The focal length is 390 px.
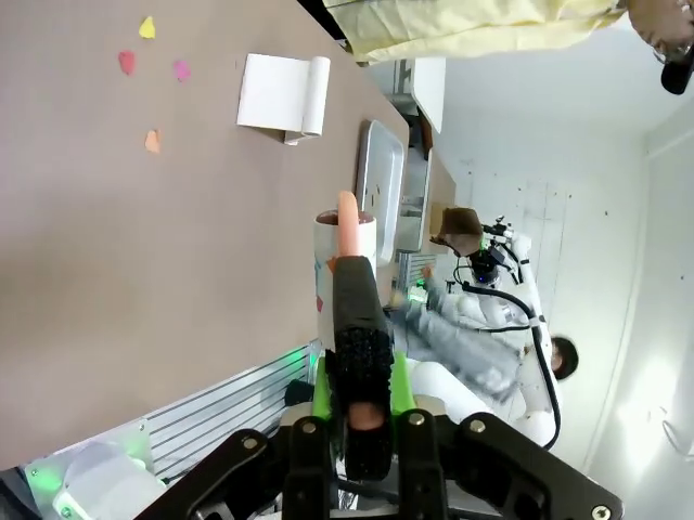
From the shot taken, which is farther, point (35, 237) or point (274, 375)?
point (274, 375)

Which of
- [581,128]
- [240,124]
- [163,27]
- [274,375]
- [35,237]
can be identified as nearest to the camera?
[35,237]

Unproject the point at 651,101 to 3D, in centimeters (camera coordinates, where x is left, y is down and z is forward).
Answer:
(-227.2, -137.3, 216.4)

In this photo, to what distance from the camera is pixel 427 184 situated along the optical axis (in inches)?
85.98

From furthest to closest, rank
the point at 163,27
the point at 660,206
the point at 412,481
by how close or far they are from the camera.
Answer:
1. the point at 660,206
2. the point at 163,27
3. the point at 412,481

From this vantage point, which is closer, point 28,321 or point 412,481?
point 412,481

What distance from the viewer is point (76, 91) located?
250mm

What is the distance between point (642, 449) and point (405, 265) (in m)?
2.509

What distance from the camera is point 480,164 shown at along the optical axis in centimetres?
377.8

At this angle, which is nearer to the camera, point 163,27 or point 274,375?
point 163,27

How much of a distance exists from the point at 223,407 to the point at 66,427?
0.485 metres

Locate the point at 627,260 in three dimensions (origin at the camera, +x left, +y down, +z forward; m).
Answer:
(-2.626, -0.187, 3.148)

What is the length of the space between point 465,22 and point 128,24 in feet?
2.019

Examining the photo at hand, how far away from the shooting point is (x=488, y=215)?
379.9 cm

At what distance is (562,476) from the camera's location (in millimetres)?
79

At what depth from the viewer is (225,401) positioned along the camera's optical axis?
29.90 inches

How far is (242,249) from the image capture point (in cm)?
52.9

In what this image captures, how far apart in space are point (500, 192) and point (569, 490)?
401.6cm

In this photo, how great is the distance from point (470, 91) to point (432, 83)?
2.274 meters

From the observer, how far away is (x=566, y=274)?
3466 millimetres

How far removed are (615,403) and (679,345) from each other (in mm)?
1260

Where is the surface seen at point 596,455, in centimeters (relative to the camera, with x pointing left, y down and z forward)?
(-252.8, 183.7, 326.3)

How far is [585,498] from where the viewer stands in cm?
7.0
